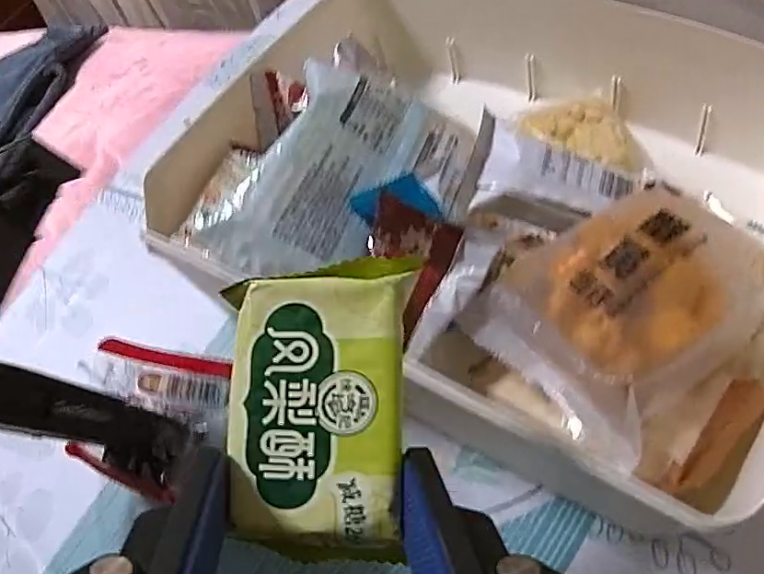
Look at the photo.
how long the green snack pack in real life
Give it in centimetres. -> It's about 6.1 centimetres long.
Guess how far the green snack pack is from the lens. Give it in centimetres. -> That's 11.9 centimetres.
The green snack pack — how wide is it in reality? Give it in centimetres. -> Around 3.7 centimetres across.
